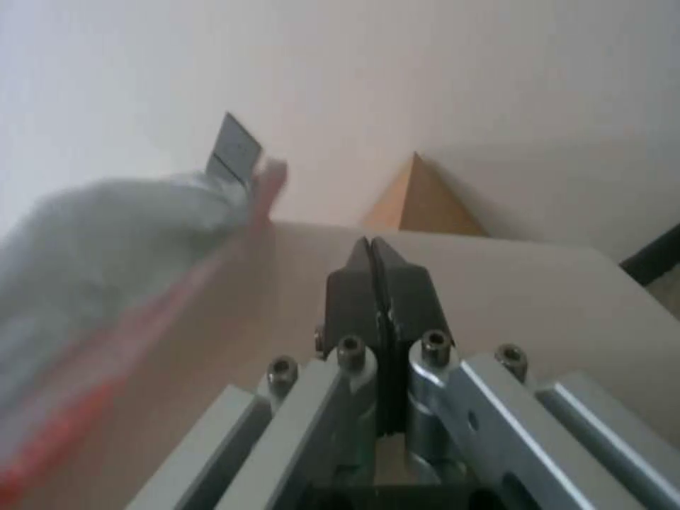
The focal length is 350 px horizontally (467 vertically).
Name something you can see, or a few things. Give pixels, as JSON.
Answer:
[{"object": "trash can", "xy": [531, 305]}, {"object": "bag", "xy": [106, 248]}]

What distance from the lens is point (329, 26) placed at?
59.4 centimetres

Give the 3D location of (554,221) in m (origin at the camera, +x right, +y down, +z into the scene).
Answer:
(0.399, -0.049, 0.633)

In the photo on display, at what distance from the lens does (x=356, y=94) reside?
634mm

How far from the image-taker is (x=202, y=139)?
0.764 metres

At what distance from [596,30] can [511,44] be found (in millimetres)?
112

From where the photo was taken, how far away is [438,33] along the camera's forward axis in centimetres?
55.5

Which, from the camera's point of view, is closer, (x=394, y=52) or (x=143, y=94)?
(x=394, y=52)

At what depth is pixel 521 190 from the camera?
0.626 meters

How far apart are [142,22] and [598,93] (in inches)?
32.06

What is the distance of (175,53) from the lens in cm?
68.0

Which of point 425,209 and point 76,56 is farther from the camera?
point 76,56

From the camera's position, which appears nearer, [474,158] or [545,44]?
[545,44]

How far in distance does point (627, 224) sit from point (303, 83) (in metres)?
0.615

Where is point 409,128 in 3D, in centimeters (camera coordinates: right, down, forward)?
(12.9, -17.8, 63.4)

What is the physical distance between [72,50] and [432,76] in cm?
73.9

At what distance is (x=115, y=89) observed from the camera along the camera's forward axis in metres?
0.742

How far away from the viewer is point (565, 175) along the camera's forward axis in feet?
1.943
